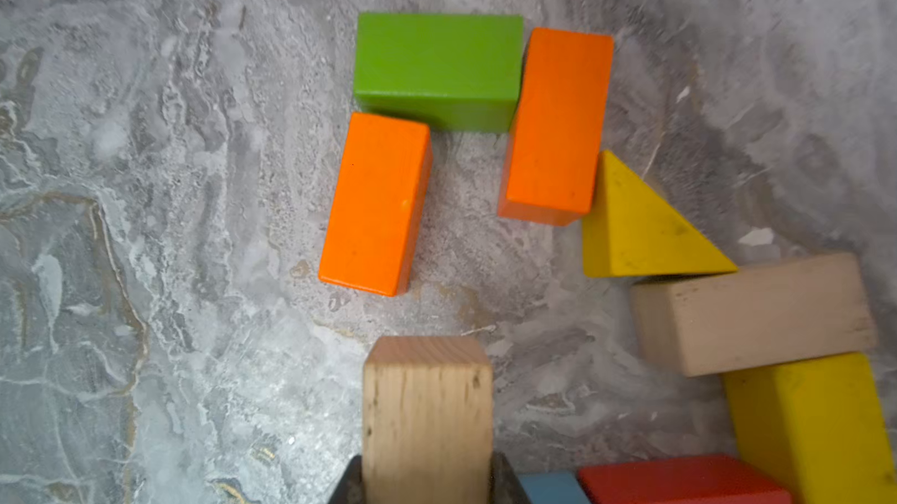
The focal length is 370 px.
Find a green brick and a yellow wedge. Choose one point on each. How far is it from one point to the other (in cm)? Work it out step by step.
Green brick: at (437, 70), depth ≈ 13.2 cm
Yellow wedge: at (639, 231), depth ≈ 12.4 cm
Gap across the image ≈ 8.6 cm
Depth gap = 13.2 − 12.4 = 0.8 cm
Total distance = √(gap across the image² + depth gap²) = √(8.6² + 0.8²) = 8.6 cm
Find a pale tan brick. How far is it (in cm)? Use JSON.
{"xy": [752, 312], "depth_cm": 12.1}
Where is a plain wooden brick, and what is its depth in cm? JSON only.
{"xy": [426, 398], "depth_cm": 8.0}
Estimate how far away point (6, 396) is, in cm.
16.9
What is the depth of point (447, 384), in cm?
8.0
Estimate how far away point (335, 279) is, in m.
0.13
